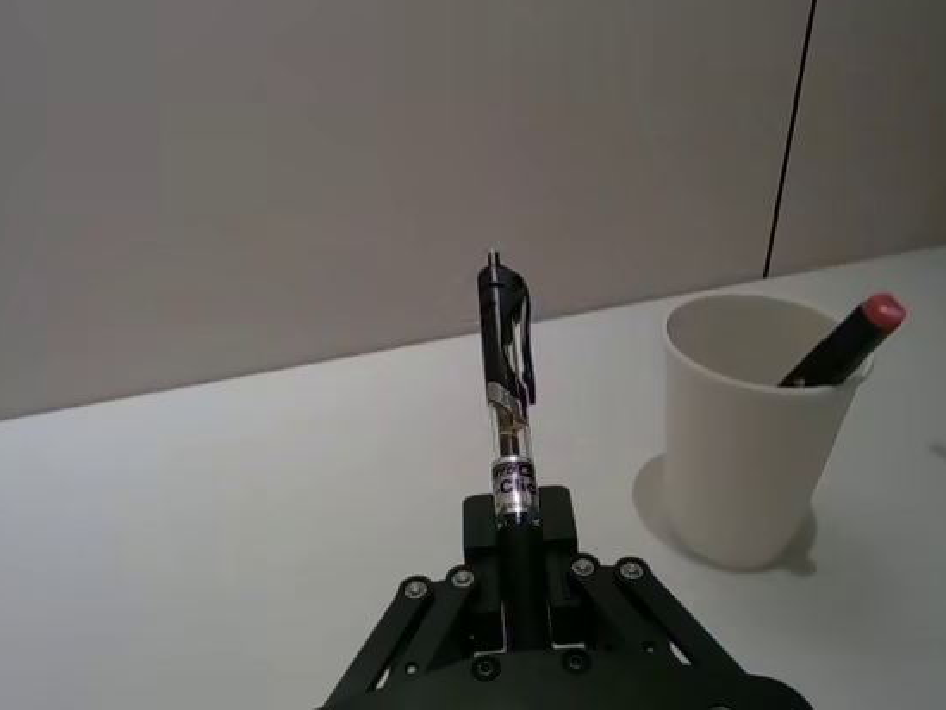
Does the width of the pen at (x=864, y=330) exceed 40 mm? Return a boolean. False
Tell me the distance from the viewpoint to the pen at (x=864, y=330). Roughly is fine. 244 mm.
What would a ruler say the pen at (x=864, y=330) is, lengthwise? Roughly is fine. 49 mm.
